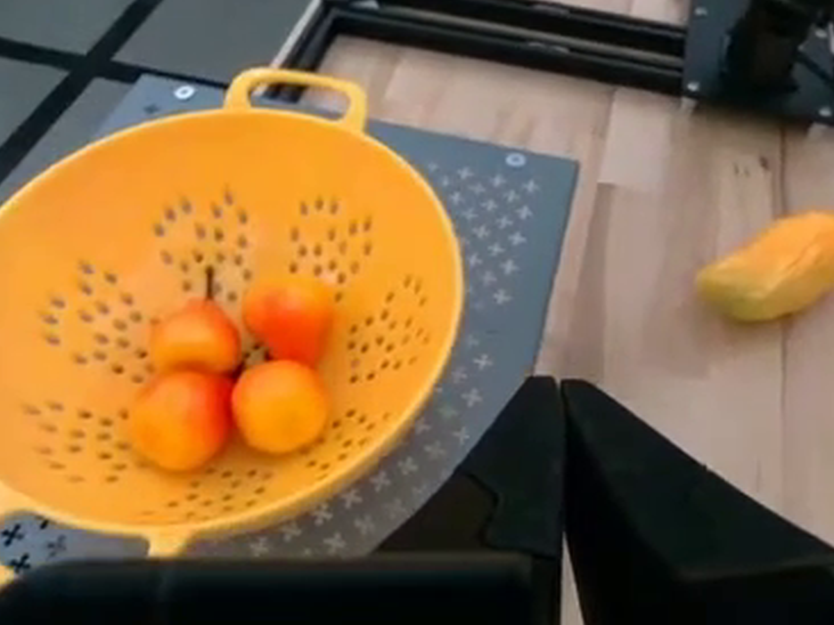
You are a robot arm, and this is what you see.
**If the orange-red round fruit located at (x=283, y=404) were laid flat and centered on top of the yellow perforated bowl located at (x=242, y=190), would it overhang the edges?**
no

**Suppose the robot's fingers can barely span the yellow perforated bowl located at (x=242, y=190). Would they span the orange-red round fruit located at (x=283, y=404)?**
yes

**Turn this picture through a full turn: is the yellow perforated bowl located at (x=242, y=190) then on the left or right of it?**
left

